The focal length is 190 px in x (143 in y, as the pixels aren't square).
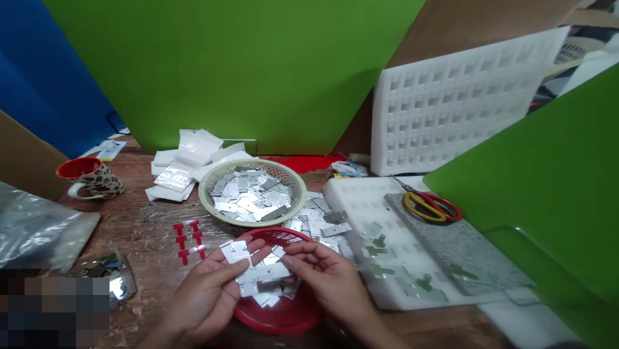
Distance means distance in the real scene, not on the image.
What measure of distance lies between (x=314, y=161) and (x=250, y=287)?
51.8cm

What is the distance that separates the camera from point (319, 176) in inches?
24.15

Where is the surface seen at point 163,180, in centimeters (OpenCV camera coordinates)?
(-36.1, 1.7, 39.5)

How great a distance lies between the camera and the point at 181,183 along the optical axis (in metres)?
0.414

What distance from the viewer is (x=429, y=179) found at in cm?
57.2

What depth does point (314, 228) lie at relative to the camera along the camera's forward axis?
44.1 cm

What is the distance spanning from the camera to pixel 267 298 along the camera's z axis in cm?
31.0

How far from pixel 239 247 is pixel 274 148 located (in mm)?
454

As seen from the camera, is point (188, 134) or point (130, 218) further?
point (188, 134)

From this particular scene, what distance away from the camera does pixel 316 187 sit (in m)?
0.562

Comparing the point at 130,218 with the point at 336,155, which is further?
the point at 336,155

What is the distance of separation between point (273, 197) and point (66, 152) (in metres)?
0.602

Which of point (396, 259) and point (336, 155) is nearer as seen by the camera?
point (396, 259)

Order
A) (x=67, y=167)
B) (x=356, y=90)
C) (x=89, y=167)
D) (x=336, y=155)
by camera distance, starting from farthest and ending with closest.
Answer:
(x=336, y=155), (x=356, y=90), (x=89, y=167), (x=67, y=167)

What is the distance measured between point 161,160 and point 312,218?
445 mm

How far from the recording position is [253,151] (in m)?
0.570

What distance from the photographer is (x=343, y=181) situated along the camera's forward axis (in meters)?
0.528

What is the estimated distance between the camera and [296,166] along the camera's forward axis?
2.059 feet

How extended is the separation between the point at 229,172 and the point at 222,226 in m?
0.176

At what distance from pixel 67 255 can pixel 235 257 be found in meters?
0.342

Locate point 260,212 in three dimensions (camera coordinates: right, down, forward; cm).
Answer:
(-10.3, 10.8, 38.8)

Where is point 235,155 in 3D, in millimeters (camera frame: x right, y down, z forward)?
(-211, -74, 516)

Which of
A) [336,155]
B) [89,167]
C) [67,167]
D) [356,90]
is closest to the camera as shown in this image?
[67,167]
